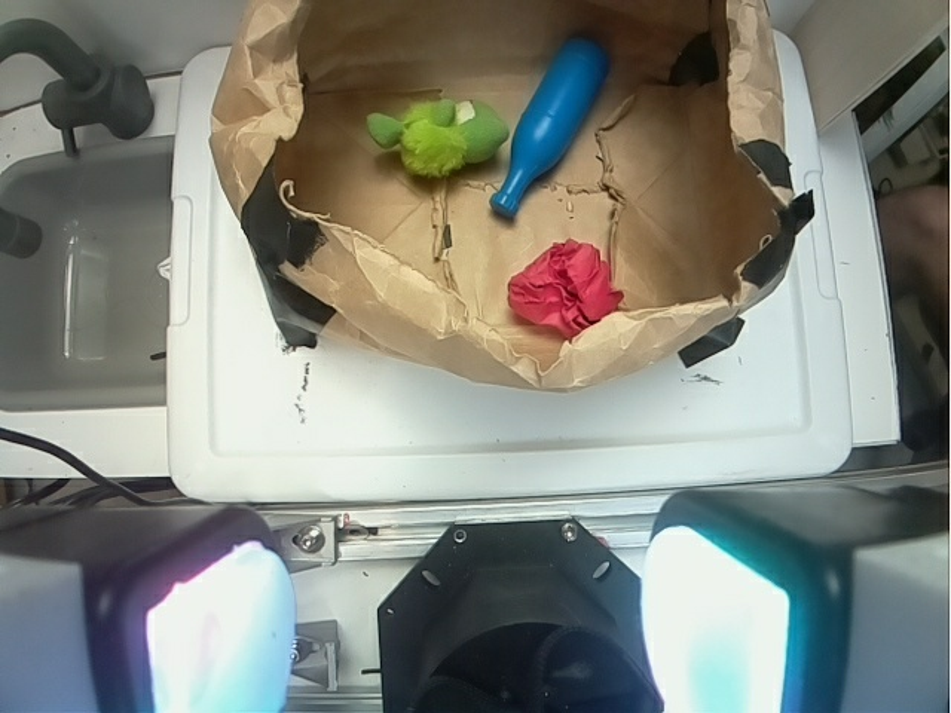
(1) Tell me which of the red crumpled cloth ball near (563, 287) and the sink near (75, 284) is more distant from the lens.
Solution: the sink
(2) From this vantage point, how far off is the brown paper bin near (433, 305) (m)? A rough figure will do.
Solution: 0.17 meters
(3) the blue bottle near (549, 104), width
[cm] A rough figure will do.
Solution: 3 centimeters
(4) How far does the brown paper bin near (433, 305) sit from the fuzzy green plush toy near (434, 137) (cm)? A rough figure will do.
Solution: 14 centimeters
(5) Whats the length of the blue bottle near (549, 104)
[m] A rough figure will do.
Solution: 0.12 meters
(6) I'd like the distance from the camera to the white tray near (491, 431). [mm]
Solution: 292 millimeters
